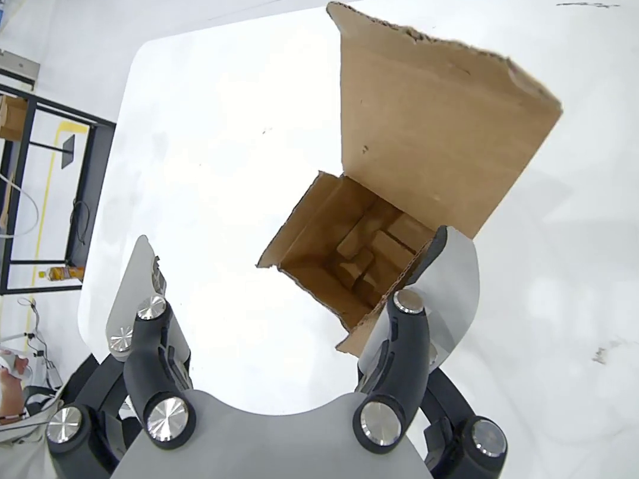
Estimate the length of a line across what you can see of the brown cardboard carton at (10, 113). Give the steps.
Real span ≈ 15.3 cm
Edges: (6, 139), (13, 97)
Apparent span = √((13 − 6)² + (139 − 97)²) = 43 px
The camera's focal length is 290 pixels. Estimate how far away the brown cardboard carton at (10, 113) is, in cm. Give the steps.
Depth = focal length × real span / apparent span = 290 × 15.3 / 43 = 103.2 cm
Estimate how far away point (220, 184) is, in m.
0.371
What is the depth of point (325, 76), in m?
0.285
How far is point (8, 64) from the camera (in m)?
2.744
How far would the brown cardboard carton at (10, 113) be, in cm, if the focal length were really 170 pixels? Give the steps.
Depth = focal length × real span / apparent span = 170 × 15.3 / 43 = 60.5 cm
